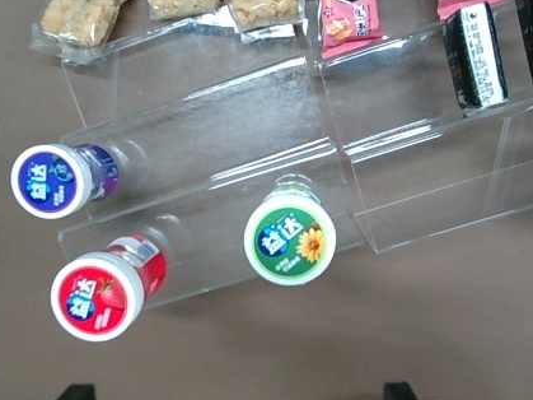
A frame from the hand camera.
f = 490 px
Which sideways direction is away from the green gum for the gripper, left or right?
left
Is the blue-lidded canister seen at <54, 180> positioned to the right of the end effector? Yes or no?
no
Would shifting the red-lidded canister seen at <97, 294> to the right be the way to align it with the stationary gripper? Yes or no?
yes
